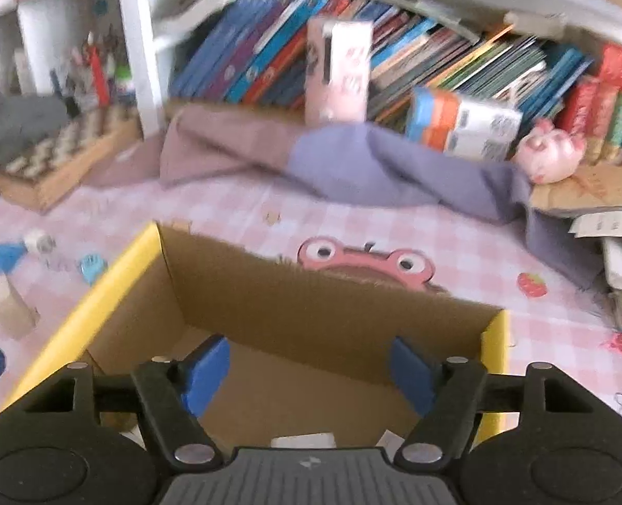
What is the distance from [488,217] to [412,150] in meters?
0.130

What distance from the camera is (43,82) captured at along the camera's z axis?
0.704 meters

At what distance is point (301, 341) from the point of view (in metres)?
0.290

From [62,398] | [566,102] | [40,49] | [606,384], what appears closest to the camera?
[62,398]

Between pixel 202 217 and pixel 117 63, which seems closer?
pixel 202 217

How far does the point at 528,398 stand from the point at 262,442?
0.785ft

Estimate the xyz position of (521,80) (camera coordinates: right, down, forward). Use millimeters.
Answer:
(298, -242, 449)

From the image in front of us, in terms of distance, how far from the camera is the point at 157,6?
512 mm

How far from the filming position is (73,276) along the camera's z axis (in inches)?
14.92

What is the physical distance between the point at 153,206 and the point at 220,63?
0.921 feet

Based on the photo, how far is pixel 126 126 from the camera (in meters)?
0.575

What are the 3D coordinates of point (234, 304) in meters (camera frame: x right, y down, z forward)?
(-0.058, 0.039, 0.286)

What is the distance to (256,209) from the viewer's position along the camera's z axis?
1.538ft

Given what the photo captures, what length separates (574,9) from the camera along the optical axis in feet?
1.453

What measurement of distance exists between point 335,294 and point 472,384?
16.1 centimetres

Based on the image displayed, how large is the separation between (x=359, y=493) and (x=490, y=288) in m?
0.381

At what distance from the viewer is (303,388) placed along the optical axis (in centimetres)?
29.8

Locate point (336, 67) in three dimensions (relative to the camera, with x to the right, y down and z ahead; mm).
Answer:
(32, -230, 442)

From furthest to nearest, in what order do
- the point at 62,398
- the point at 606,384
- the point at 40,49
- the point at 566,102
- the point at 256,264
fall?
the point at 40,49
the point at 566,102
the point at 606,384
the point at 256,264
the point at 62,398

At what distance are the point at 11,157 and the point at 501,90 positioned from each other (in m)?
0.794

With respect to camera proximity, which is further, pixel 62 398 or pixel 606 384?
pixel 606 384

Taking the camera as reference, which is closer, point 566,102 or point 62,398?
point 62,398

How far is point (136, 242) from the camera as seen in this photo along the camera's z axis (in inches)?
9.62
